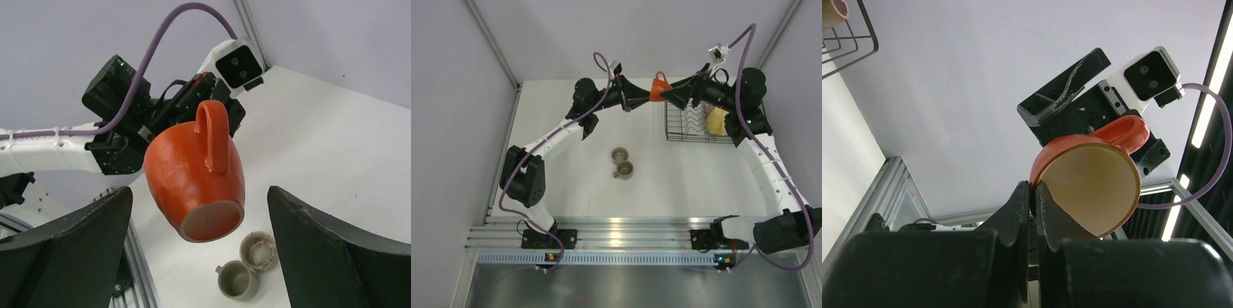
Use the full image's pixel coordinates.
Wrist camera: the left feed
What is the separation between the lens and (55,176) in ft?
2.73

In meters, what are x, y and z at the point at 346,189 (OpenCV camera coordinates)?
(0.288, 0.073, 0.517)

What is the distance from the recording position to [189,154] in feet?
0.46

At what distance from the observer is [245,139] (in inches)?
29.57

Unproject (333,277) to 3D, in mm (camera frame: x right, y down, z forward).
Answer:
(38, 37, 75)

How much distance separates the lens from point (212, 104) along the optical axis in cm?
13.7

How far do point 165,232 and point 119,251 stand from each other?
57.7 cm

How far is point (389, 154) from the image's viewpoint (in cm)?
51.7

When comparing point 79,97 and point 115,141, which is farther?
point 79,97

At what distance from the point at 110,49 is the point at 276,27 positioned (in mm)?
492

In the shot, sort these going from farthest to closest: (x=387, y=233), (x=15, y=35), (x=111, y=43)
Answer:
(x=111, y=43)
(x=15, y=35)
(x=387, y=233)

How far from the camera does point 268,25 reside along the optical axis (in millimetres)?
788

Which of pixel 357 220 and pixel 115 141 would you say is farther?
pixel 357 220

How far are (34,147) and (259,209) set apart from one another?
1.480ft

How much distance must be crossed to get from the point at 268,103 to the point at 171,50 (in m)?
0.34

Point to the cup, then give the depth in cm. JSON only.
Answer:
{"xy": [193, 174], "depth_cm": 13.4}

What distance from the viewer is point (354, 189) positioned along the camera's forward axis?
0.51 m

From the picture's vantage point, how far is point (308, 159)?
0.60 metres
